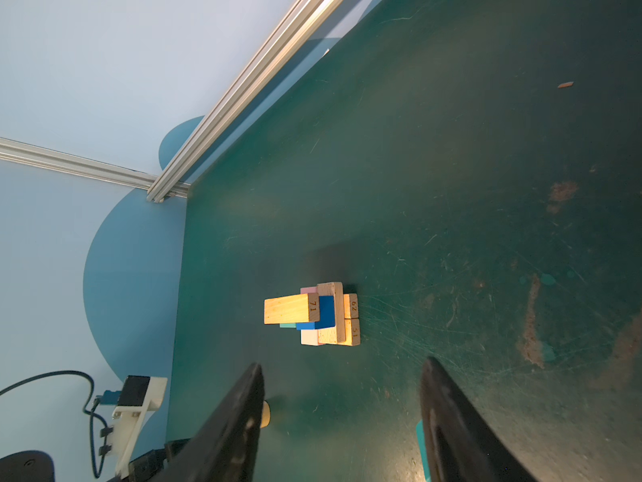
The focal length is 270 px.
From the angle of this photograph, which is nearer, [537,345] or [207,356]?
[537,345]

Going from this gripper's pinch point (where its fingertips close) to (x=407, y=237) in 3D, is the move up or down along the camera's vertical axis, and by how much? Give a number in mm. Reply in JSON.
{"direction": "up", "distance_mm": 47}

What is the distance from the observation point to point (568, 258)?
0.177 m

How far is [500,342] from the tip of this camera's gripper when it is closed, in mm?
171

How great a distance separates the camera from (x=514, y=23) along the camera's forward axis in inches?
8.33

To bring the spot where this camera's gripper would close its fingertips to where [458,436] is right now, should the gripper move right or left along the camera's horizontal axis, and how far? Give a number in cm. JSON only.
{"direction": "right", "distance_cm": 3.0}

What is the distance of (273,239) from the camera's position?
1.476 ft

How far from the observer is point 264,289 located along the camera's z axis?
0.452 m

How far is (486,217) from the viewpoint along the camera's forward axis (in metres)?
0.217

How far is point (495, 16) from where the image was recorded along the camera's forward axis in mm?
223

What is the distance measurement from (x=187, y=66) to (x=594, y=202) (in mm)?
550

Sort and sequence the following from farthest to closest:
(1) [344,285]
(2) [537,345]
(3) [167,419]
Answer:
1. (3) [167,419]
2. (1) [344,285]
3. (2) [537,345]

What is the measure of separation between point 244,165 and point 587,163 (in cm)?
52.8

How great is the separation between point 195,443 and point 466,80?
30.1 centimetres

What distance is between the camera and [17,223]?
0.621 metres

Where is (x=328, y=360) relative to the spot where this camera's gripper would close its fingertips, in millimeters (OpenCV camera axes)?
(7, 87, 233)

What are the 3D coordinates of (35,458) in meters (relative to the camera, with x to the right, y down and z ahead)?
(-0.227, 0.161, 0.241)

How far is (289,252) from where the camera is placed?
41.3 cm

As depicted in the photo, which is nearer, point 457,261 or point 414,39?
point 457,261

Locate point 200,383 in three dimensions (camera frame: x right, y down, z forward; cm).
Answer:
(-24.6, 27.2, 59.0)

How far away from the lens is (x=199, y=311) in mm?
644

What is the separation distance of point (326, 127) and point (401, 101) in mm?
124

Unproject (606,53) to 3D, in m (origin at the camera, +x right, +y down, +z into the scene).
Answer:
(0.197, -0.120, 0.168)

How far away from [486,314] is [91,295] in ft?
2.692

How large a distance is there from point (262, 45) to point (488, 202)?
0.352m

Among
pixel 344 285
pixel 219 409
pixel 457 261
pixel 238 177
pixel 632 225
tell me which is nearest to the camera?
pixel 219 409

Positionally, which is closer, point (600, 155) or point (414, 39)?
point (600, 155)
